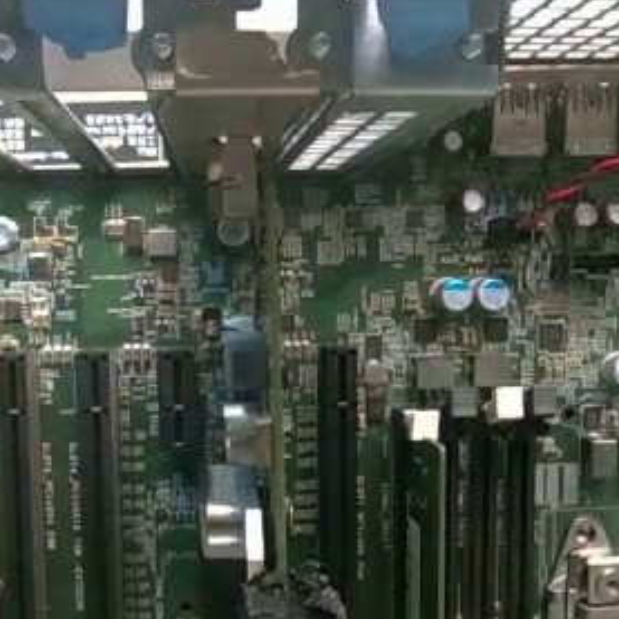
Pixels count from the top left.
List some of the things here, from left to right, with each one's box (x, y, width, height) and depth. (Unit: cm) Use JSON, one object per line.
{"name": "black PCIe slot", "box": [156, 349, 47, 102], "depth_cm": 22.0}
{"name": "black PCIe slot", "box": [317, 346, 43, 269], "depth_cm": 22.8}
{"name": "blue cylindrical capacitor", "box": [474, 277, 38, 36], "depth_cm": 22.0}

